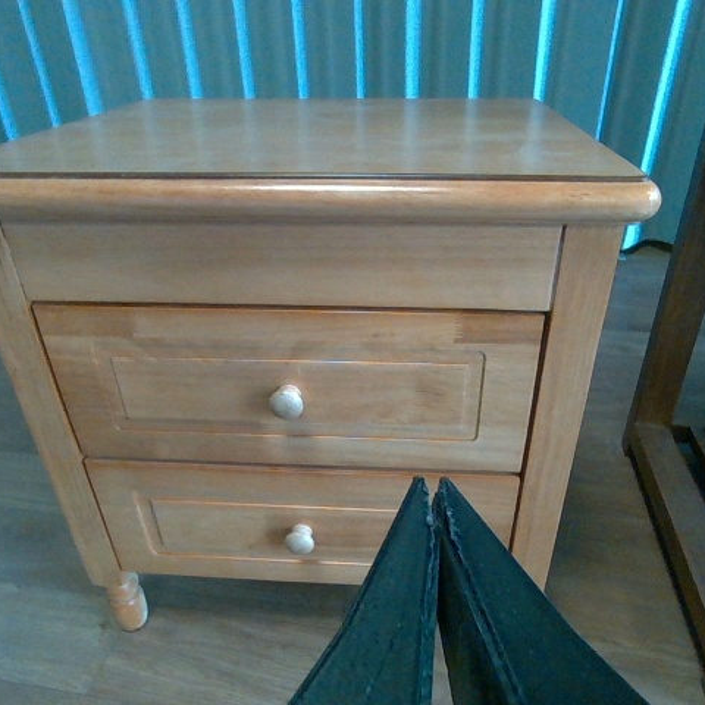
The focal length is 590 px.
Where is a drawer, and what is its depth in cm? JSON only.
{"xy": [419, 389], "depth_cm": 43.3}
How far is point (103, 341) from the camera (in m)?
0.43
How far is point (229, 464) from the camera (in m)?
0.49
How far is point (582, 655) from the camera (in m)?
0.06
